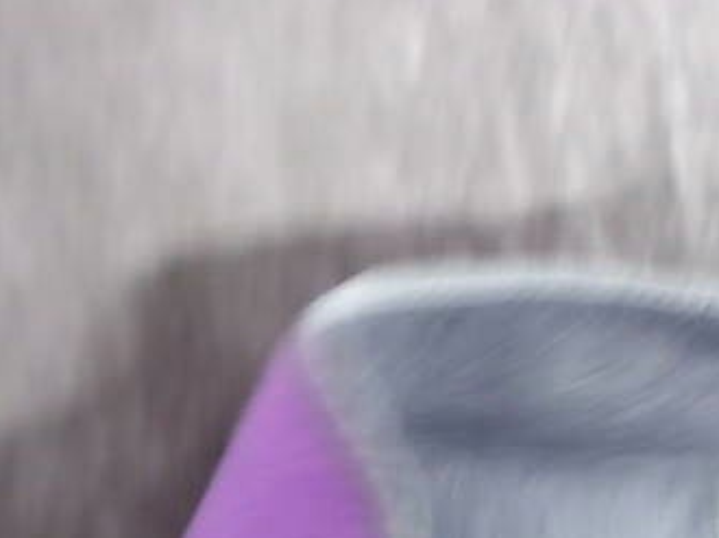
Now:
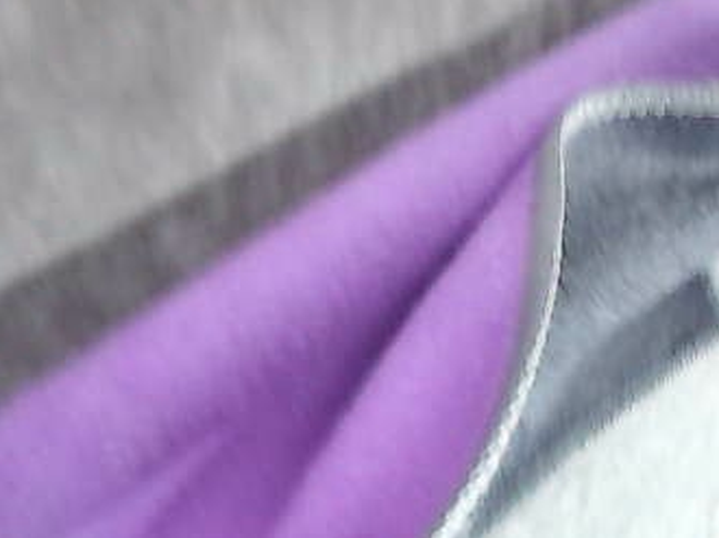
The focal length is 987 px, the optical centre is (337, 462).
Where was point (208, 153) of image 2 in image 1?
out of view
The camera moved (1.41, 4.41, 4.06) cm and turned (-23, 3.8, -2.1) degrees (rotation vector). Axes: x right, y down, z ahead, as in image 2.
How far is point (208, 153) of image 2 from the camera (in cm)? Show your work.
Match in image 1: out of view, so can't triangulate
Estimated depth ~ 16.4 cm
